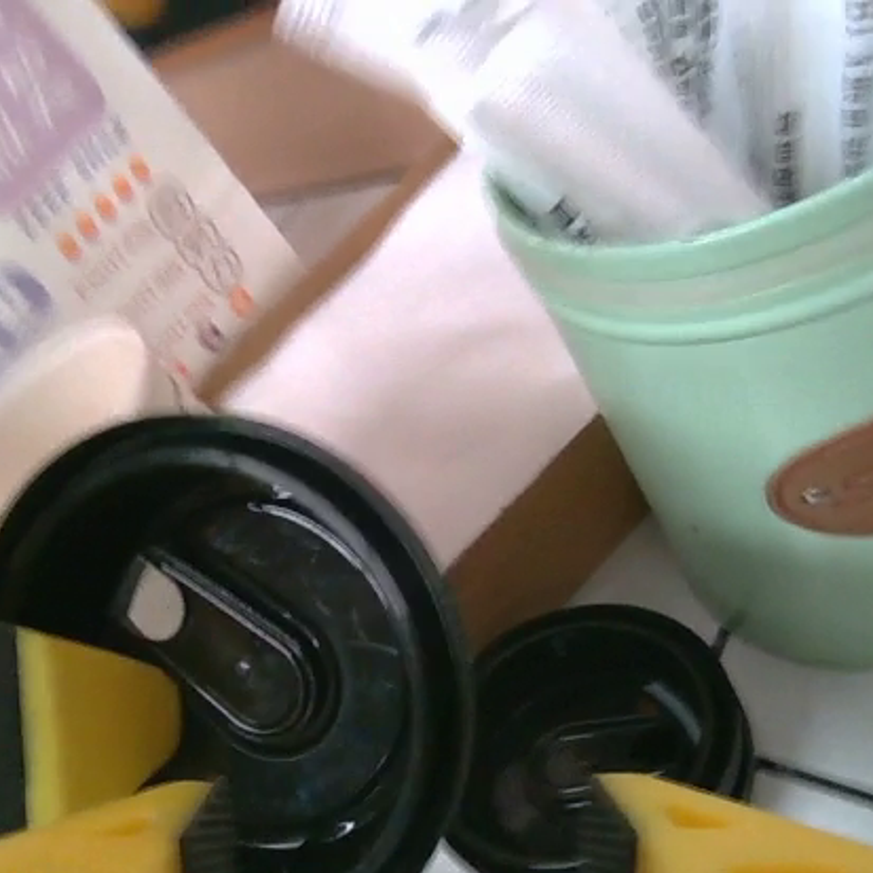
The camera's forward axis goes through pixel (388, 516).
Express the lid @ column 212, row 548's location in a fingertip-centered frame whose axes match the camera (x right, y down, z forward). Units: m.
(-0.033, -0.029, 0.053)
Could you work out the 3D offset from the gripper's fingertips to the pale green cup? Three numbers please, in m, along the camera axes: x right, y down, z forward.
(0.062, -0.066, 0.061)
